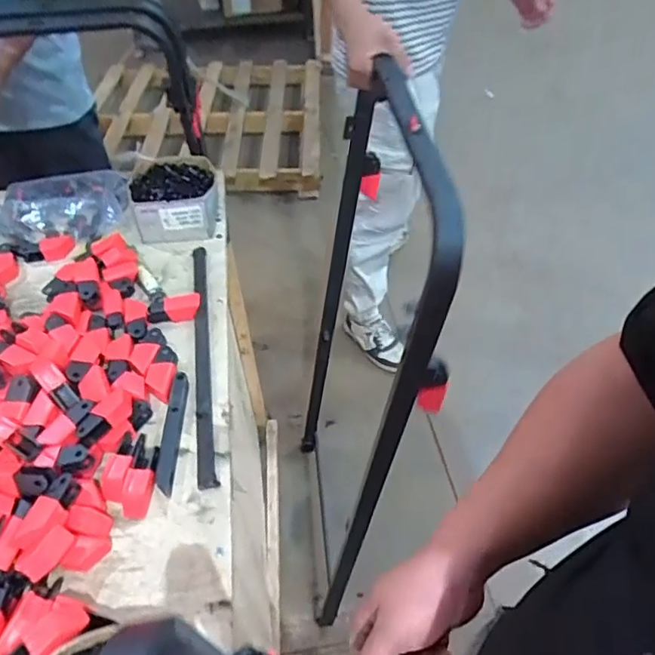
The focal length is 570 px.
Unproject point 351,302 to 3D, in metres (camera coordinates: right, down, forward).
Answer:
(0.085, -0.088, 2.034)

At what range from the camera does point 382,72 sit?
3.973 feet

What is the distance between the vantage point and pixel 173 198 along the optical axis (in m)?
1.147

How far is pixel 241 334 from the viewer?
1410mm

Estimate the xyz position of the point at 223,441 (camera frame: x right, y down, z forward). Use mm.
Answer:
(-141, 155, 771)

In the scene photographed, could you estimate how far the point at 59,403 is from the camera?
30.41 inches

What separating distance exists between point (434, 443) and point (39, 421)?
118.4cm

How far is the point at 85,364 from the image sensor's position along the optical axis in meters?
0.823

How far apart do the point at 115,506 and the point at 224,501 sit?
5.33 inches

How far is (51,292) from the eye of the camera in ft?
3.332

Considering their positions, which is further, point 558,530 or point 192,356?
point 192,356

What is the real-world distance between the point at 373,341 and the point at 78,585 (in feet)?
4.729

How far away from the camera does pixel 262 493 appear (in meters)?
1.503

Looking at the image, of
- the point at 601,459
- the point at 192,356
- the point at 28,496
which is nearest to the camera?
the point at 601,459

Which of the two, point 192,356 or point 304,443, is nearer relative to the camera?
point 192,356

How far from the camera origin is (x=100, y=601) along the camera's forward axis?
2.073ft

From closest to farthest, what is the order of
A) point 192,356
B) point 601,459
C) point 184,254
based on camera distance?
1. point 601,459
2. point 192,356
3. point 184,254

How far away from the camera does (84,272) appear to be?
1006 mm

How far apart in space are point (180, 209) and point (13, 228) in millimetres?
344

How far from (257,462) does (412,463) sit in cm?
47.2

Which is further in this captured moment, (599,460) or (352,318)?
(352,318)

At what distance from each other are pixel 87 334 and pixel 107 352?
4.9 centimetres

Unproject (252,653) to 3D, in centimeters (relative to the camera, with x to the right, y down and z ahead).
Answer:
(-6.1, 26.6, 46.3)
